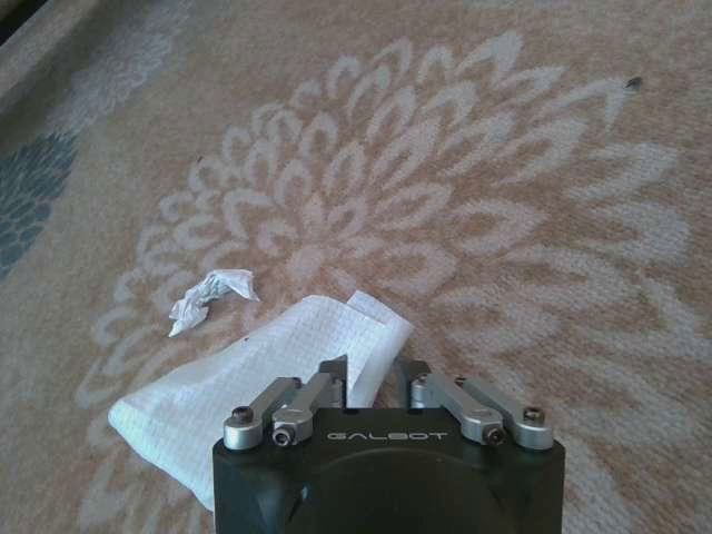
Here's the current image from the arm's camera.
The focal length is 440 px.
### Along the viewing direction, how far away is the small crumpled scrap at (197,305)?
32.8 centimeters from the camera.

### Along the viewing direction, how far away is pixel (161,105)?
56.3 centimeters from the camera.

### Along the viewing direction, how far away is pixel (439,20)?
37.4 centimeters from the camera.

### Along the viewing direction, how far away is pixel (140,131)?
55.4 centimeters from the camera.

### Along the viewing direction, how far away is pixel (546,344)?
21.0 centimeters from the camera.

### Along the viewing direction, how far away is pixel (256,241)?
34.5 centimeters from the camera.

